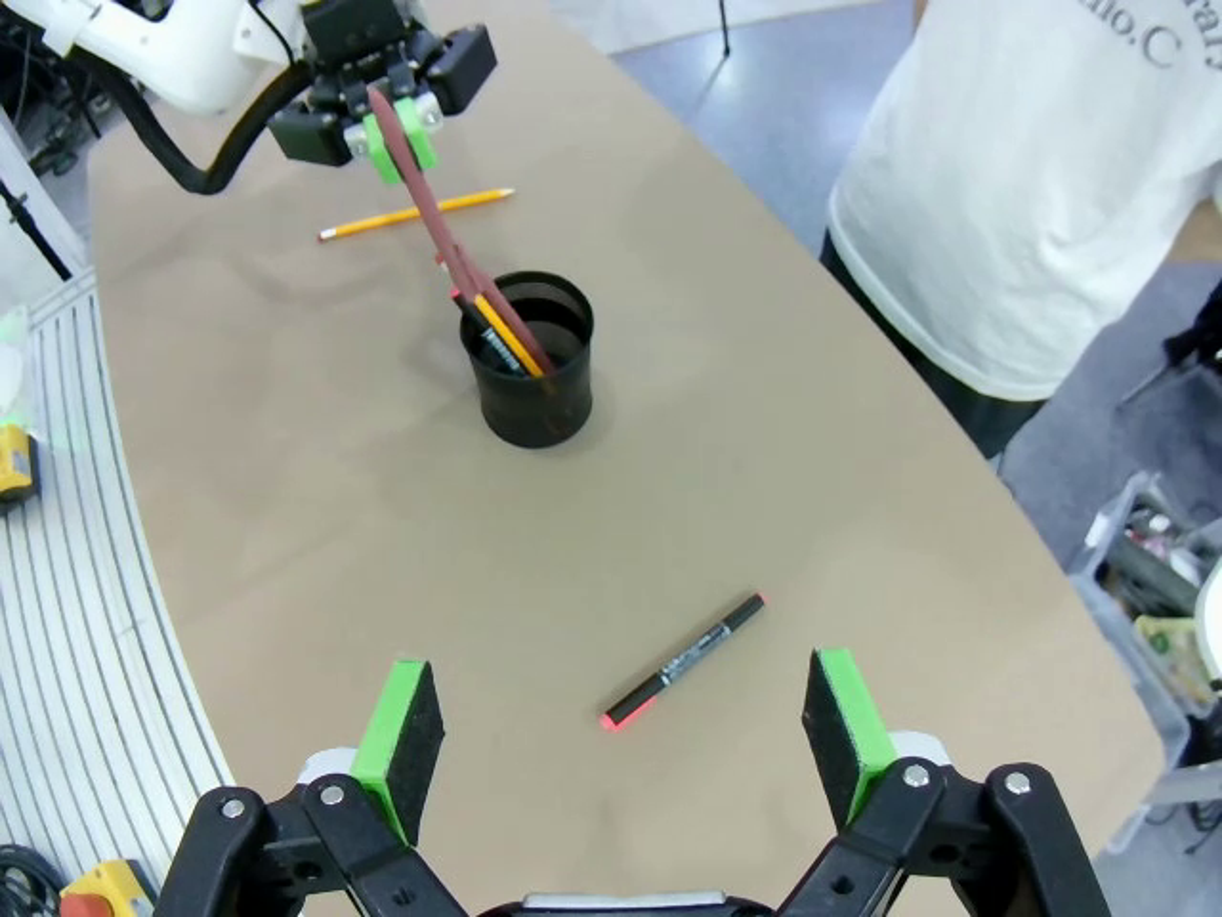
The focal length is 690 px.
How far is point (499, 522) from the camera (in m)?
0.470
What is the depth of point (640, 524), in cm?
47.3
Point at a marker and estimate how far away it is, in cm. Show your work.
Position in the image: (682, 663)
Edge pixels: (604, 725), (763, 600)
Span in pixels = sqrt((763 - 604)^2 + (725 - 600)^2) = 202 px
Real span: about 13.2 cm
Distance from the camera = focal length * real span / span in pixels = 690 * 13.2 / 202 = 45.1 cm
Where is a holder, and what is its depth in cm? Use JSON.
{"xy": [537, 396], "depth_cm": 43.2}
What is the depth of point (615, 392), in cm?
51.2
